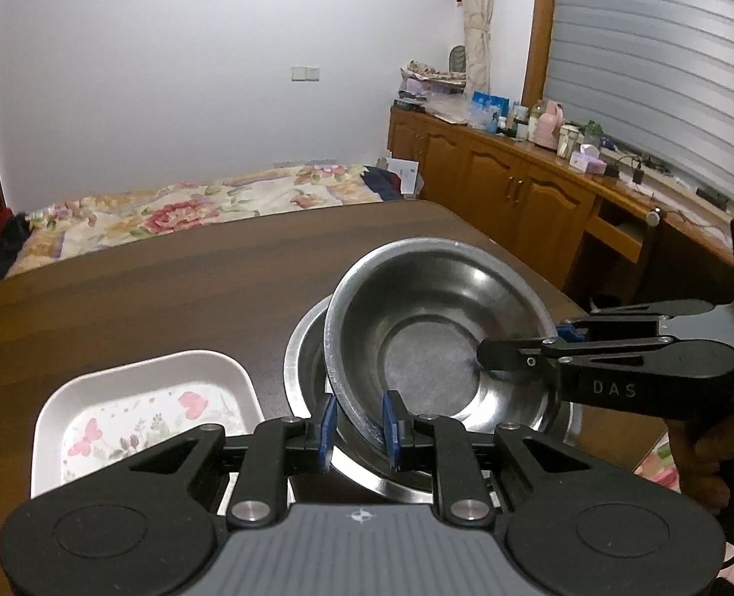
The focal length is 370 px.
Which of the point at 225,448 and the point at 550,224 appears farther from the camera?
the point at 550,224

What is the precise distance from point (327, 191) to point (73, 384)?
1.249 meters

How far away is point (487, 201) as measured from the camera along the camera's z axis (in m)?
1.643

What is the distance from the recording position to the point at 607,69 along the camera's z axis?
4.137 feet

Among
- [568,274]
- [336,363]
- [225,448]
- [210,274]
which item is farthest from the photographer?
[568,274]

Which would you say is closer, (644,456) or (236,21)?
(644,456)

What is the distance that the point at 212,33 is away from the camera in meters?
1.506

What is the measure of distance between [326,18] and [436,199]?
1.289m

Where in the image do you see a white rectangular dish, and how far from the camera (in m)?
(145,409), 0.202 m

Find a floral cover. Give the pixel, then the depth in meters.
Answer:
[200,204], 1.184 meters

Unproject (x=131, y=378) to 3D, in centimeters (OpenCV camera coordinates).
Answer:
(-15.5, 5.1, 20.5)

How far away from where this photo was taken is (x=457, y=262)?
21.7 centimetres

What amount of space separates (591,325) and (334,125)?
2.266 m

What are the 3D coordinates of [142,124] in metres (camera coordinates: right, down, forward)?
(-1.230, -0.979, 1.618)

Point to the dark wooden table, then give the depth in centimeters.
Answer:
[135,299], 31.0 centimeters

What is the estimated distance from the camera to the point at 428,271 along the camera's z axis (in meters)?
0.217

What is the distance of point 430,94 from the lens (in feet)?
6.466

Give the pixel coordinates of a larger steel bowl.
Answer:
(305, 363)

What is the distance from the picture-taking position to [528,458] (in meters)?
0.076

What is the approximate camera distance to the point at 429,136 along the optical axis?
6.341ft

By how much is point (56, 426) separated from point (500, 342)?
0.279 m
